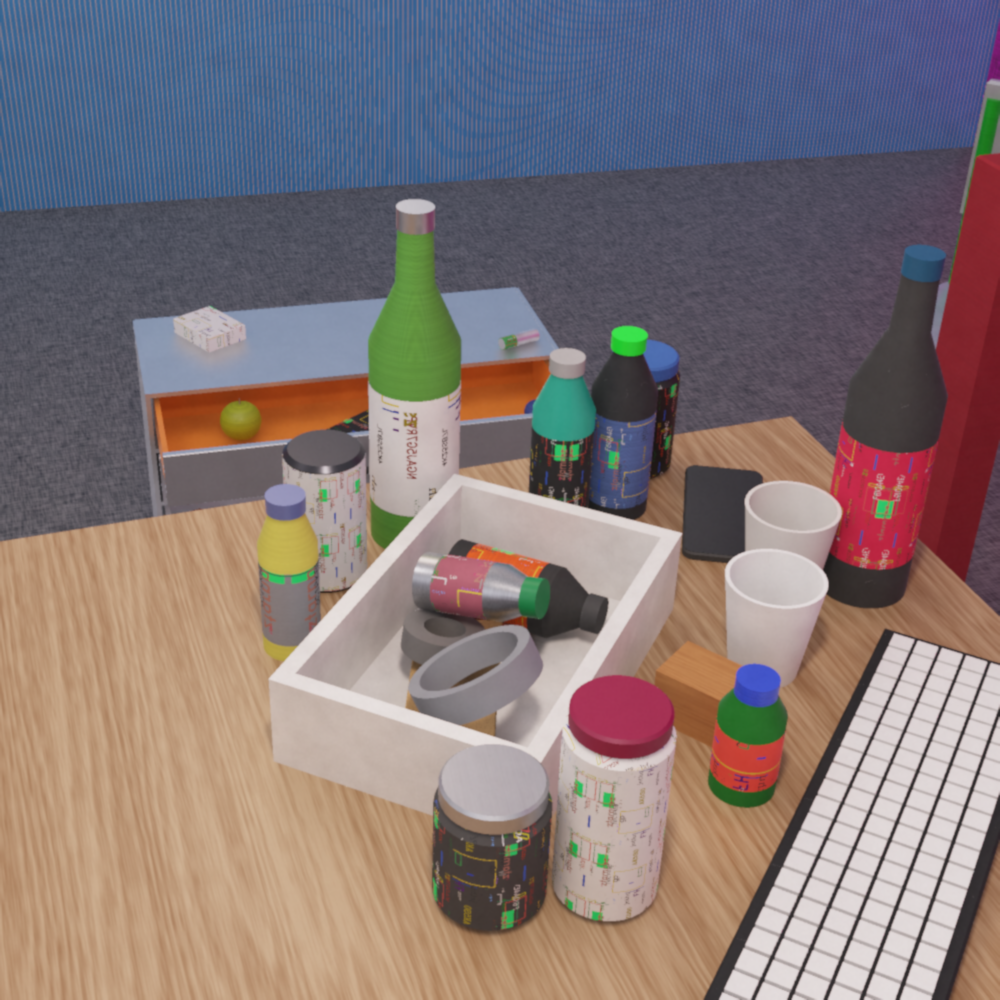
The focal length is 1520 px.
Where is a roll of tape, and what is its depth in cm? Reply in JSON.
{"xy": [469, 662], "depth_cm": 110.6}
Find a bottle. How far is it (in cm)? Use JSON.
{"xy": [477, 588], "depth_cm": 111.9}
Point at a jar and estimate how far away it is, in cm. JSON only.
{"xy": [491, 837], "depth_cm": 91.3}
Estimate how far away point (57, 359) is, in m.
3.512
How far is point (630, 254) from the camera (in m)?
4.137
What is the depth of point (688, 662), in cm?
112.1
